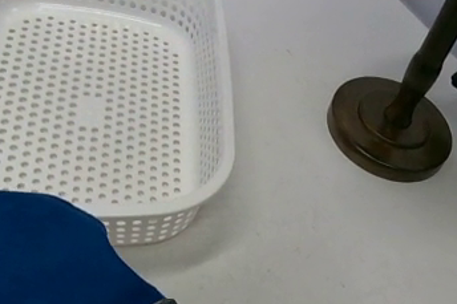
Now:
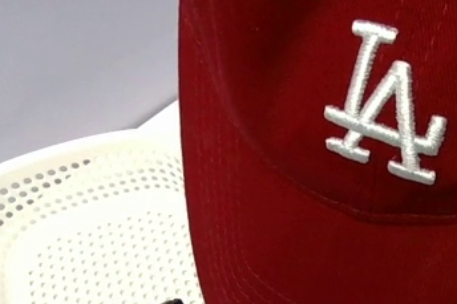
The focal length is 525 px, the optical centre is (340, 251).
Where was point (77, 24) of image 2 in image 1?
out of view
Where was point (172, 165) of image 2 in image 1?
out of view
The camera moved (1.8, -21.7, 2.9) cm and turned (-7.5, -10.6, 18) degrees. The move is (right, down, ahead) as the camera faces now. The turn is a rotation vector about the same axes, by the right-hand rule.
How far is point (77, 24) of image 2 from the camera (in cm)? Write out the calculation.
Same point in image 1: out of view, so can't triangulate
Depth ≈ 49.4 cm
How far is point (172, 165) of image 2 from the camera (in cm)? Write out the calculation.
Same point in image 1: out of view, so can't triangulate
Depth ≈ 52.4 cm
